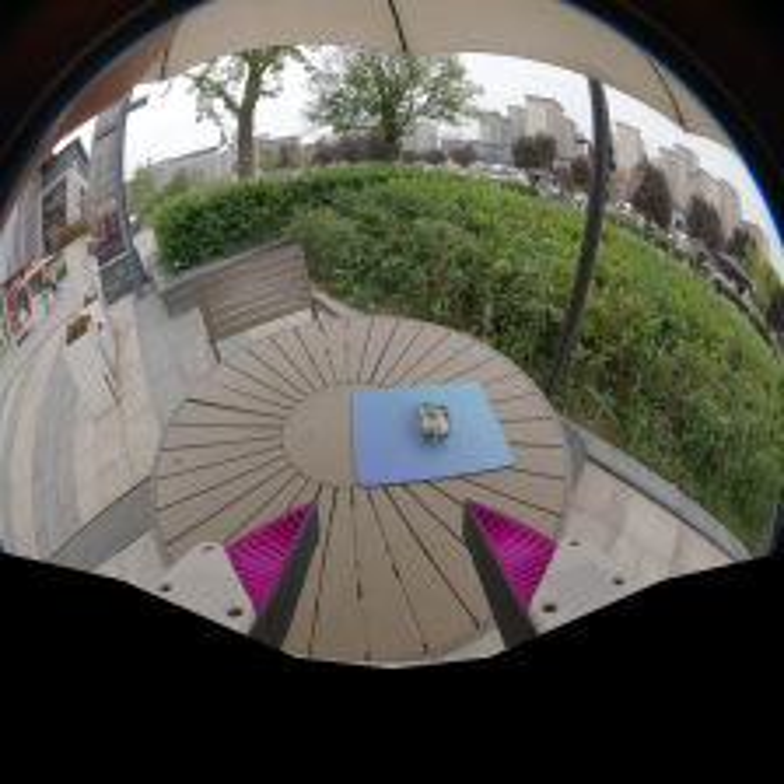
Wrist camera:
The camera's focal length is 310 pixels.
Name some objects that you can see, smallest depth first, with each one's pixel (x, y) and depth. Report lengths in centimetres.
1. blue mat: [386, 446], 50.8 cm
2. brown wooden bench: [264, 285], 110.9 cm

